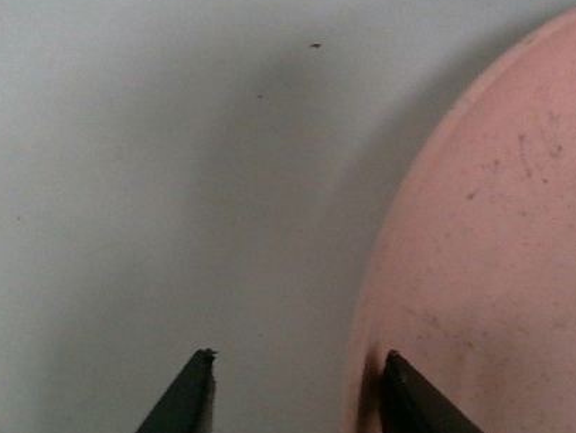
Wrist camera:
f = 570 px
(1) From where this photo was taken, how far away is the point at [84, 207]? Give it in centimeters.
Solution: approximately 12.4 centimeters
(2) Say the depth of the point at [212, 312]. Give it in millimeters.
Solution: approximately 121 millimeters
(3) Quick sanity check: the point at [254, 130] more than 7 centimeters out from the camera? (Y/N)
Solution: Y
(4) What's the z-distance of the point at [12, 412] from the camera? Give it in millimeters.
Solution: approximately 107 millimeters
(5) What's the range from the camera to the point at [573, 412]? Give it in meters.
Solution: approximately 0.118 meters
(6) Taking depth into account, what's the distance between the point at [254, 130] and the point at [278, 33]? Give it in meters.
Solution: approximately 0.030 meters
